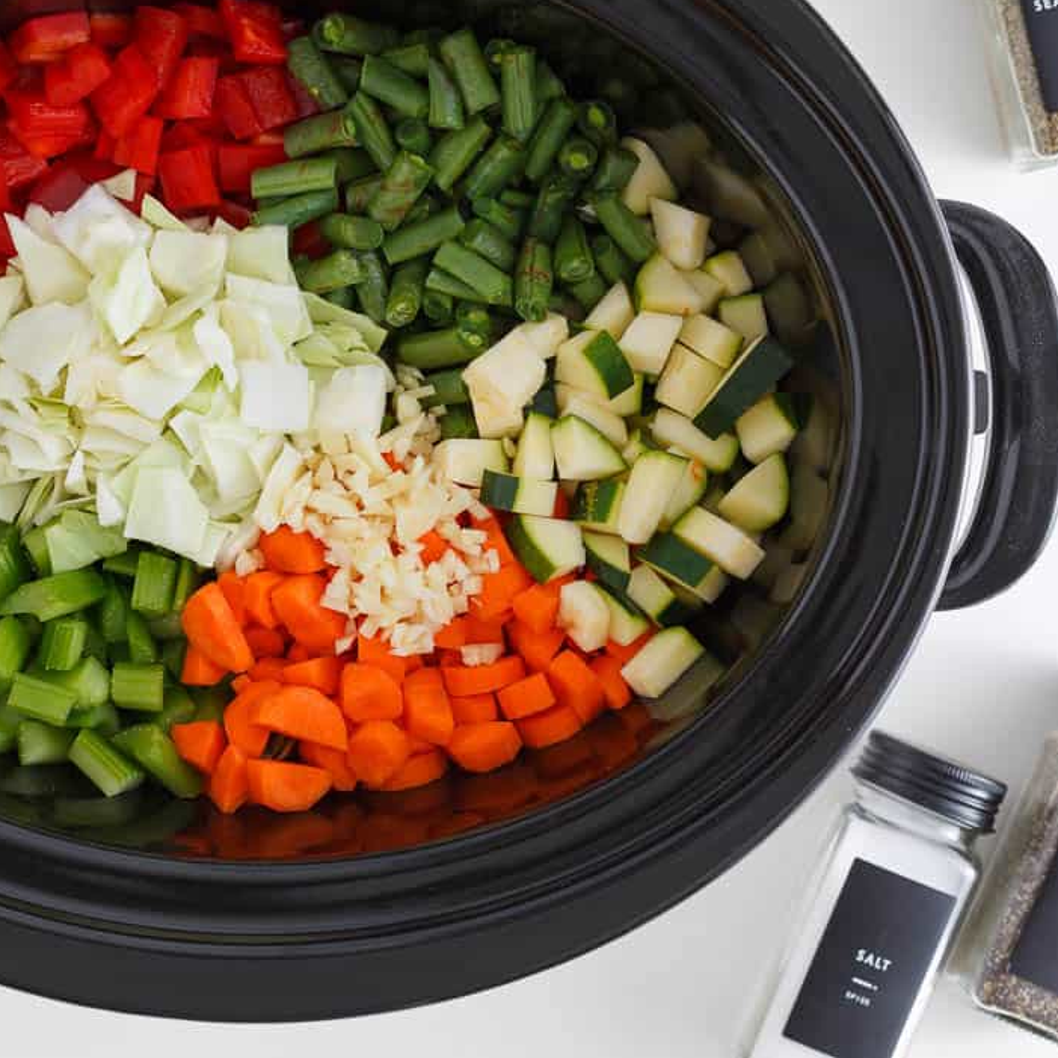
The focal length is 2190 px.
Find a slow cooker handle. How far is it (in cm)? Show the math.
Position in the image: (1011, 405)
Endpoints: (1005, 589), (1011, 227)
Apparent size = √((1011 − 1005)² + (589 − 227)²) = 362 px
Physical size ≈ 9.8 cm
Distance from the camera = focal length × physical size / apparent size = 2190 × 9.8 / 362 = 59.3 cm
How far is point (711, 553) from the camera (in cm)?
61.5
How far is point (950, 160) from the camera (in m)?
0.669
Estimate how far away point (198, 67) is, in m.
0.636
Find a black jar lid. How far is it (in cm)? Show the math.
Position in the image: (930, 781)
Endpoints: (864, 752), (998, 811)
Apparent size = √((998 − 864)² + (811 − 752)²) = 146 px
Physical size ≈ 4.2 cm
Distance from the camera = focal length × physical size / apparent size = 2190 × 4.2 / 146 = 63.0 cm
